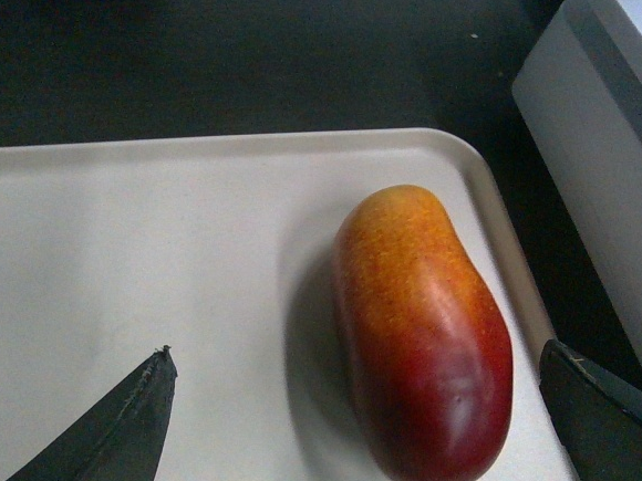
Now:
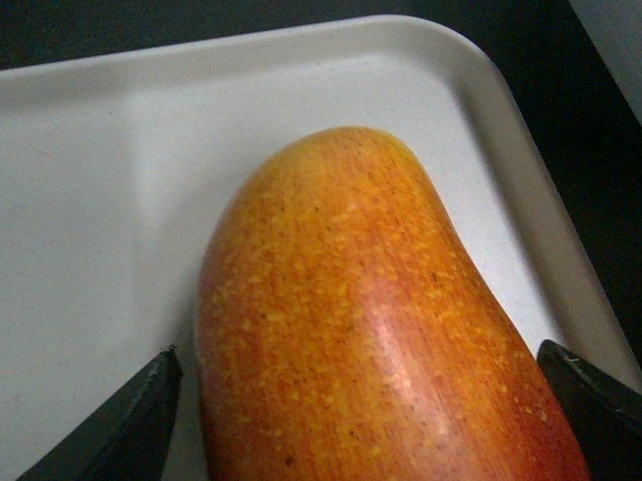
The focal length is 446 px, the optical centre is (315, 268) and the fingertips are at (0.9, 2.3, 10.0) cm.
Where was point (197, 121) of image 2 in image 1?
[312, 174]
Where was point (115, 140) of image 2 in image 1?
[266, 180]
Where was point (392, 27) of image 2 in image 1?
[427, 134]
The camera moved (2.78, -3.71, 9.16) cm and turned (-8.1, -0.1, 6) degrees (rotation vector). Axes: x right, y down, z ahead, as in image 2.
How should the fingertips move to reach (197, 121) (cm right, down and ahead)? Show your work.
Same point in image 1: (312, 174)
Lens distortion: small
Corrected for the turn = (312, 174) rotated by (8.1, 0.1, -6) degrees = (299, 107)
Shift in x = 299 − 197 = 102 px
Pixels from centre = 299 − 315 = -16 px
Depth = (focal length × move right − pixels from centre × move ahead) ÷ shift = (446 × 2.78 − (-16) × 9.16) ÷ 102 = (1239.88 − (-146.56)) ÷ 102 = 1386.44 ÷ 102 = 13.6 cm
Right of the camera = (x − centre x) × depth ÷ focal length = (197 − 315) × 13.6 ÷ 446 = -3.6 cm
Down from the camera = (y − centre y) × depth ÷ focal length = (121 − 268) × 13.6 ÷ 446 = -4.5 cm
Offset = (right, down, depth) − fingertips = (-3.6, -4.5, 13.6) − (0.9, 2.3, 10.0) = (-4.5, -6.8, 3.6) cm
Between the fingers? no
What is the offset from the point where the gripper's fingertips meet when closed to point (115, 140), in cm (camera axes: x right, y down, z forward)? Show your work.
Same point in image 1: (266, 180)
Lens distortion: small
Corrected for the turn = (266, 180) rotated by (8.1, 0.1, -6) degrees = (252, 118)
Shift in x = 252 − 115 = 137 px
Pixels from centre = 252 − 315 = -63 px
Depth = (focal length × move right − pixels from centre × move ahead) ÷ shift = (446 × 2.78 − (-63) × 9.16) ÷ 137 = (1239.88 − (-577.08)) ÷ 137 = 1816.96 ÷ 137 = 13.3 cm
Right of the camera = (x − centre x) × depth ÷ focal length = (115 − 315) × 13.3 ÷ 446 = -6.0 cm
Down from the camera = (y − centre y) × depth ÷ focal length = (140 − 268) × 13.3 ÷ 446 = -3.8 cm
Offset = (right, down, depth) − fingertips = (-6.0, -3.8, 13.3) − (0.9, 2.3, 10.0) = (-6.9, -6.1, 3.3) cm
Between the fingers? no
